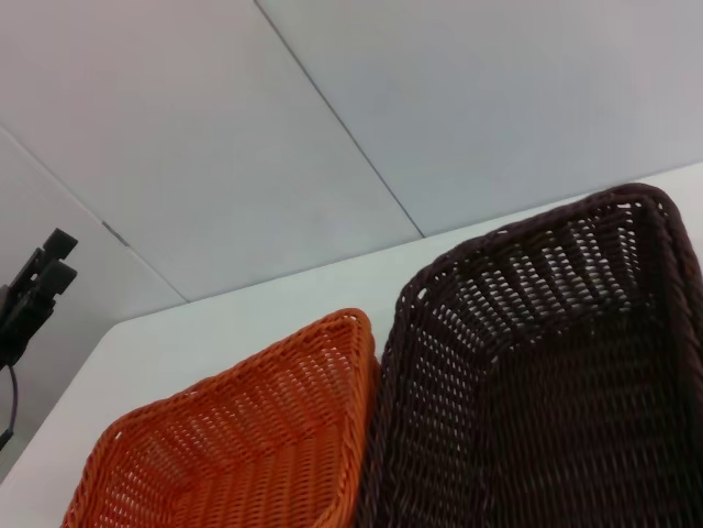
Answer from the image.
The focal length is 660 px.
true distance the spot at pixel 82,37 to the spot at pixel 665,444 (centimetres) ... 61.5
camera range to the spot at pixel 471,147 (centimetres) ... 61.9
Euclidean the spot at pixel 617,376–the spot at pixel 70,364 (centimetres) ... 104.4
